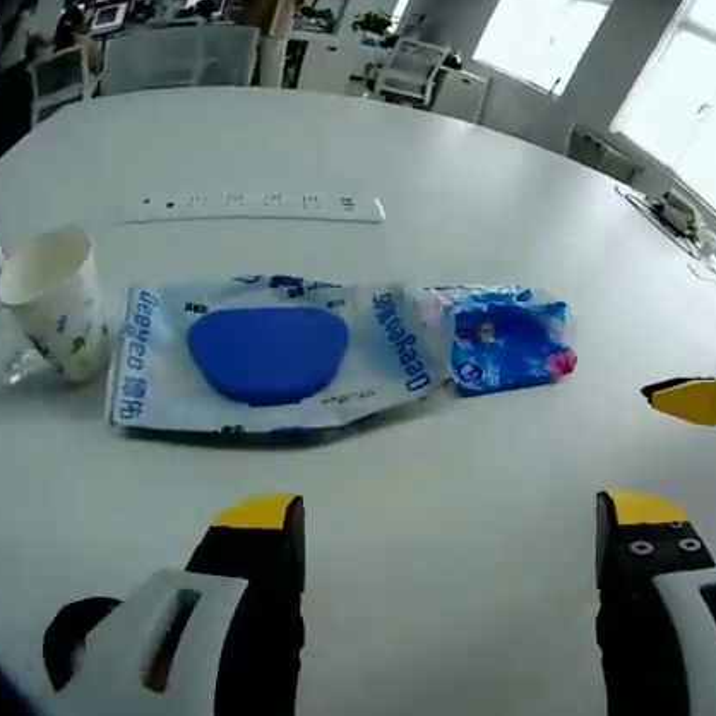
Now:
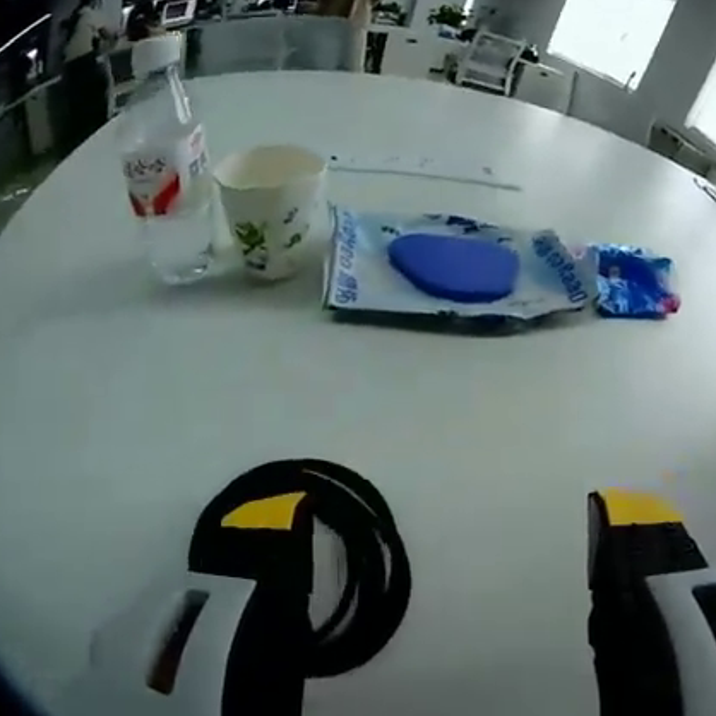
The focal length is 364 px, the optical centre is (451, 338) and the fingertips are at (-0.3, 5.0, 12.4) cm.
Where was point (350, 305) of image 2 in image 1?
[133, 422]
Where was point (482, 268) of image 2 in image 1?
[296, 352]
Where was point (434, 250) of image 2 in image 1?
[239, 334]
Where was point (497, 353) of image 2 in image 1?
[310, 466]
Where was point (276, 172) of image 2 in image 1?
[47, 272]
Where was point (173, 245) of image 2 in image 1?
out of view
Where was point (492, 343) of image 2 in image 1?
[303, 455]
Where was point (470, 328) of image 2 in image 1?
[270, 441]
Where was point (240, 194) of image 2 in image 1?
[14, 307]
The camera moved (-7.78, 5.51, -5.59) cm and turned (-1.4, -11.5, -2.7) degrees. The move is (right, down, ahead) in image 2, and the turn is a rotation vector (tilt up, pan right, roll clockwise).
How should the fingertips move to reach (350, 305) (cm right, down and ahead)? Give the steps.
In image 1: (133, 422)
Lens distortion: too large to triangulate
Depth by eye: about 22.1 cm
Right of the camera: about -6.3 cm
Down from the camera: about -2.1 cm
From the fingertips = (right, down, depth) - fingertips = (-6.3, -2.1, 22.1) - (-0.3, 5.0, 12.4) = (-6.0, -7.1, 9.7) cm
Would closing now pinch that exact spot? no
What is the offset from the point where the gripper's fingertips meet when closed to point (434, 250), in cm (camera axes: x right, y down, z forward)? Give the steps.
In image 1: (239, 334)
Lens distortion: too large to triangulate
Depth by eye: about 27.9 cm
Right of the camera: about -1.3 cm
Down from the camera: about -6.9 cm
From the fingertips = (right, down, depth) - fingertips = (-1.3, -6.9, 27.9) - (-0.3, 5.0, 12.4) = (-1.0, -11.9, 15.5) cm
Would closing now pinch that exact spot? no
